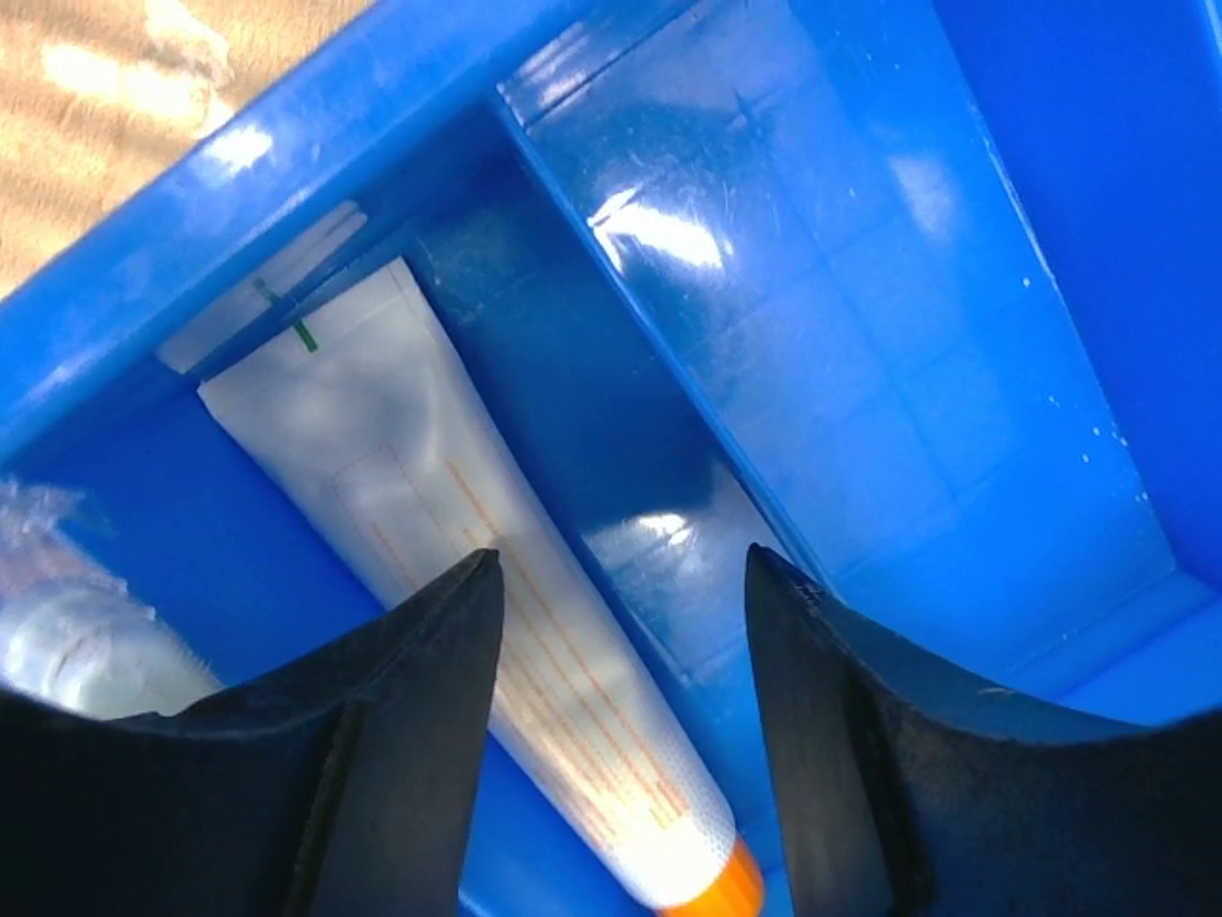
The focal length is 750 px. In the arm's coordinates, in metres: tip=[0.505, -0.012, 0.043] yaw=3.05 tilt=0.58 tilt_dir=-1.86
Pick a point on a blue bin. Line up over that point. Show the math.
Blue bin: pixel (722, 247)
Where the gripper would land: (606, 514)
Offset right in the picture: about 0.025 m
Offset up in the picture: about 0.060 m
Picture right, in the arm's axes = (cos(yaw), sin(yaw)) = (cos(3.05), sin(3.05)) = (-0.996, 0.091)
Picture up, in the arm's axes = (-sin(yaw), cos(yaw)) = (-0.091, -0.996)
Move = offset right * picture right + offset up * picture up = 0.025 * (-0.996, 0.091) + 0.060 * (-0.091, -0.996) = (-0.030, -0.057) m
Goal = tip + move = (0.505, -0.012) + (-0.030, -0.057) = (0.475, -0.069) m
Distance to move = sqrt((-0.030)^2 + (-0.057)^2) = 0.064 m
Lined up to begin with (within 0.02 m)? 0.064 >= 0.02, so no
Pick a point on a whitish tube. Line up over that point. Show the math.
Whitish tube: pixel (358, 409)
Where the gripper would land: (606, 514)
Offset right in the picture: about -0.049 m
Offset up in the picture: about 0.030 m
Picture right, in the arm's axes = (cos(yaw), sin(yaw)) = (cos(3.05), sin(3.05)) = (-0.996, 0.091)
Picture up, in the arm's axes = (-sin(yaw), cos(yaw)) = (-0.091, -0.996)
Move = offset right * picture right + offset up * picture up = -0.049 * (-0.996, 0.091) + 0.030 * (-0.091, -0.996) = (0.046, -0.034) m
Goal = tip + move = (0.505, -0.012) + (0.046, -0.034) = (0.551, -0.046) m
Distance to move = sqrt(0.046^2 + (-0.034)^2) = 0.057 m
Lined up to begin with (within 0.02 m)? 0.057 >= 0.02, so no
